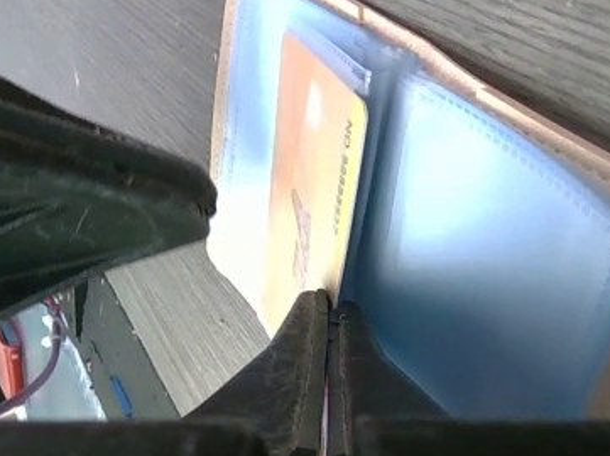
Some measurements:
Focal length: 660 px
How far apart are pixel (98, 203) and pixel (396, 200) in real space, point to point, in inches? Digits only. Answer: 2.9
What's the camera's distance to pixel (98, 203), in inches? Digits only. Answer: 6.4
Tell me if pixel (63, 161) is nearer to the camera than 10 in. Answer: yes
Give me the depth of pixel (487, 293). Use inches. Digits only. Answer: 4.5
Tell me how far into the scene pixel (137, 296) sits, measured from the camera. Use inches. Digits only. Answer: 13.3
